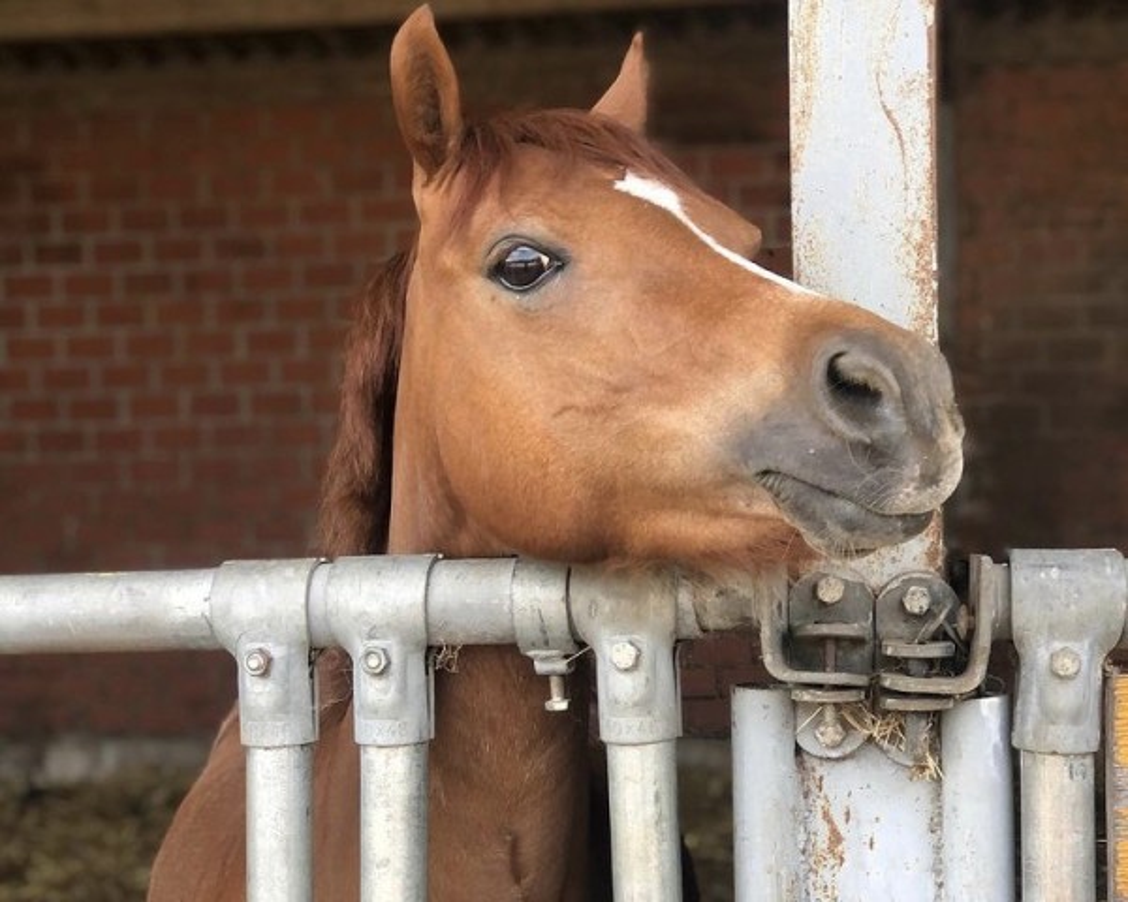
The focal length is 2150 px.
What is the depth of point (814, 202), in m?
1.67
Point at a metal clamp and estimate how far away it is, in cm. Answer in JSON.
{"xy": [1063, 643], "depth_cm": 154.1}
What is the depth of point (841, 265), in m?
1.67
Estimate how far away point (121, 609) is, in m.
1.62
